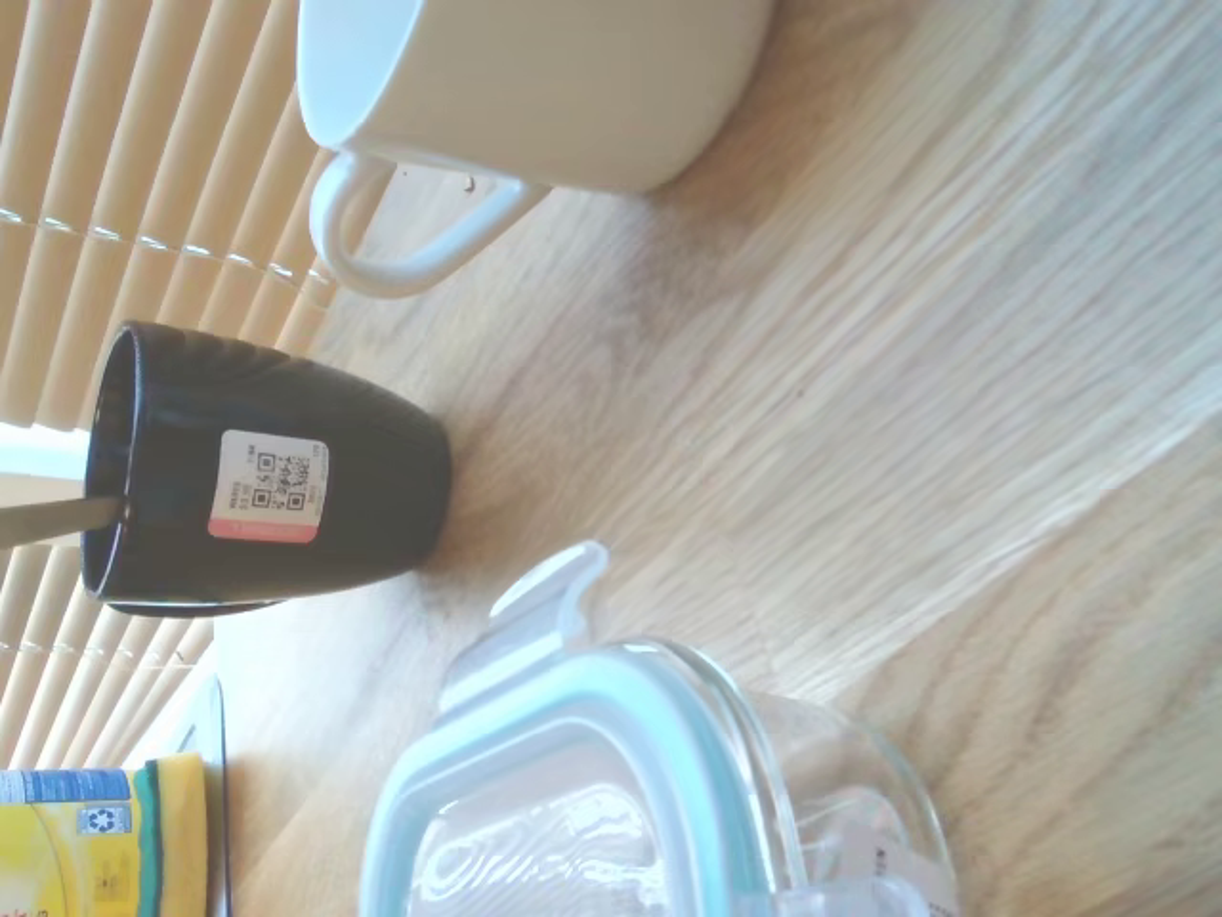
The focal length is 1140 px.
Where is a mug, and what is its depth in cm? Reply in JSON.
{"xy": [273, 478], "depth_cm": 33.4}
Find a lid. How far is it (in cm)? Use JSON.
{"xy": [583, 778], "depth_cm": 17.4}
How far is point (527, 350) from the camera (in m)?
0.345
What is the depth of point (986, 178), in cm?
20.4
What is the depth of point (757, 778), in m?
0.149
